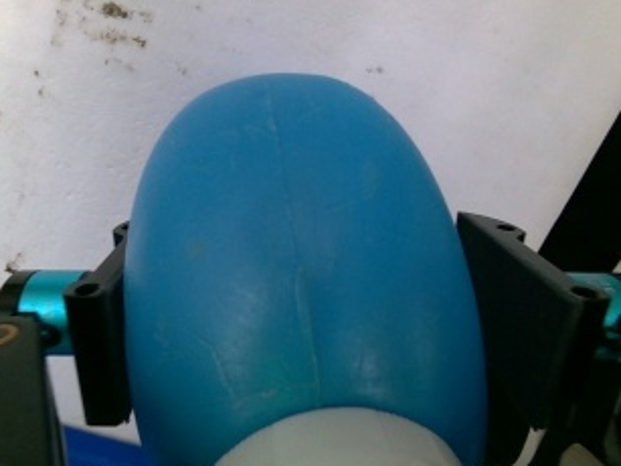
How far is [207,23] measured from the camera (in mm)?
190

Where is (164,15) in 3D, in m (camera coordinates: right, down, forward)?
(-0.064, -0.095, 0.187)

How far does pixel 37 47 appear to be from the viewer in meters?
0.182

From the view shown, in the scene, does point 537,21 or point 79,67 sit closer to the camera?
point 79,67

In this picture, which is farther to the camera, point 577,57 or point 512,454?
point 512,454

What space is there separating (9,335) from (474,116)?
21.3 centimetres

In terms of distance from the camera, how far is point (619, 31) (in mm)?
215

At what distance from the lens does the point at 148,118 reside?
0.653ft

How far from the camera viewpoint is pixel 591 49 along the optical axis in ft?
0.710

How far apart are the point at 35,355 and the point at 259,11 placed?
0.577ft

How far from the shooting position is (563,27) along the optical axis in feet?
0.696

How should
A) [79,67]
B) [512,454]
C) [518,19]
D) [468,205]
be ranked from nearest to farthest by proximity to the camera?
[79,67], [518,19], [468,205], [512,454]

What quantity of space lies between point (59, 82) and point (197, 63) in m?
0.063

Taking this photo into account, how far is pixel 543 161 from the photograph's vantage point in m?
0.231

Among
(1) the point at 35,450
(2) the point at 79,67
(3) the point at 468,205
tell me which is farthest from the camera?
(3) the point at 468,205

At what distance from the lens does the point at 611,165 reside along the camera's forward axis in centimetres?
31.2

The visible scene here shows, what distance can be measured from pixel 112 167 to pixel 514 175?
20.1 centimetres

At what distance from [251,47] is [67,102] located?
88 mm

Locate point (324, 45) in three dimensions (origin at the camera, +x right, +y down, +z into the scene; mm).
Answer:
(6, -85, 201)

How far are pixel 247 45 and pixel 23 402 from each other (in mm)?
178

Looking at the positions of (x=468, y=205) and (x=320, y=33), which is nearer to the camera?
(x=320, y=33)

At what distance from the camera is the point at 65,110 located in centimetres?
19.2

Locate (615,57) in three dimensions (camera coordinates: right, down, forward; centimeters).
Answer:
(14.4, -8.3, 21.9)
